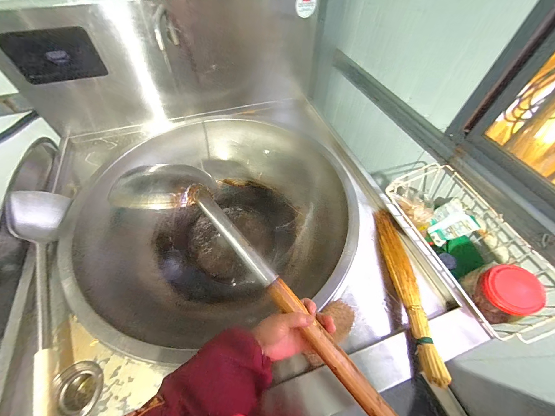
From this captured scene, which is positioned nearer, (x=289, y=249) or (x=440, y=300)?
(x=440, y=300)

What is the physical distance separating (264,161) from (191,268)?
1.724 ft

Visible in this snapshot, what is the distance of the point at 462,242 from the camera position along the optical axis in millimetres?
758

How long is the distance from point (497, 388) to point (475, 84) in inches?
49.07

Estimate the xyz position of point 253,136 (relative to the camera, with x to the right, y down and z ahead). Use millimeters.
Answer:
(-102, -307, 1019)

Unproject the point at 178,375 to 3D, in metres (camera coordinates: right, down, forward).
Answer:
(-0.146, 0.249, 0.351)

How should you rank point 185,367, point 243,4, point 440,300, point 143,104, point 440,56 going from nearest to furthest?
1. point 185,367
2. point 440,300
3. point 440,56
4. point 243,4
5. point 143,104

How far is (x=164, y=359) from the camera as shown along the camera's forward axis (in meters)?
0.503

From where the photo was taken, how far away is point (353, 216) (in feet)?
2.356

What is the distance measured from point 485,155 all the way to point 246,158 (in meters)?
0.830

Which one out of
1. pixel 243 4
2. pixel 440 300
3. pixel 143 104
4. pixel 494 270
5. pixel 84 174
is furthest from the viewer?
pixel 143 104

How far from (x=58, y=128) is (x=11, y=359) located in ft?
2.677

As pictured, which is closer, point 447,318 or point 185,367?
point 185,367

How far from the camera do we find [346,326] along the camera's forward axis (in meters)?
0.548

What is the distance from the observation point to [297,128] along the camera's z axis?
3.648ft

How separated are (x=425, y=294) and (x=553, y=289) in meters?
0.291

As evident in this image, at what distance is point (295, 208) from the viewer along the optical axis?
0.935 m

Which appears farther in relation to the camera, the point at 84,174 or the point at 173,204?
the point at 84,174

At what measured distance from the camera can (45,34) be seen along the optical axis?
0.704 metres

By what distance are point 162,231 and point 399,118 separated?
1044 mm

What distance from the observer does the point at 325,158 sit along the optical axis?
86.2cm

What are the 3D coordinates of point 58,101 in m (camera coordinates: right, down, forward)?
(-0.826, -0.402, 0.891)

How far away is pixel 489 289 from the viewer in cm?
56.6
